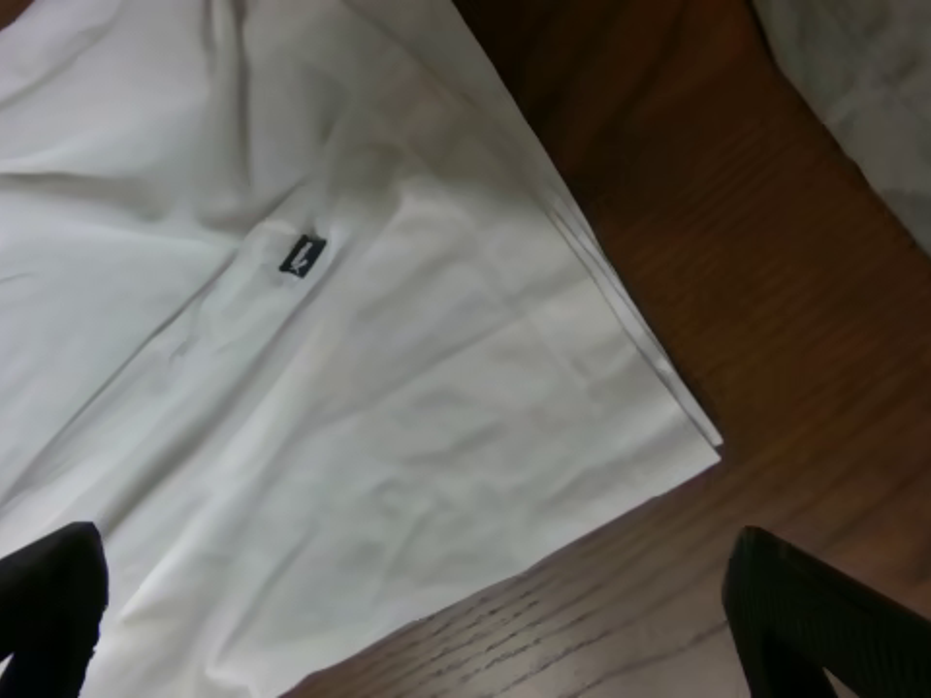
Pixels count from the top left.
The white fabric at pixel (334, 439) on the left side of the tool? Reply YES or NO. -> YES
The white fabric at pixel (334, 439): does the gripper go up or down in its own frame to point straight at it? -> In the gripper's own frame, pointing straight at the white fabric at pixel (334, 439) requires the gripper to move down.
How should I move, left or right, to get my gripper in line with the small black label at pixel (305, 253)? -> For the small black label at pixel (305, 253), it's left.
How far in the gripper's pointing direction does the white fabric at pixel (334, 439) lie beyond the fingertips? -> Around 5.4 in forward.
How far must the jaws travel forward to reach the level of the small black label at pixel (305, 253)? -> Something like 6.6 in.
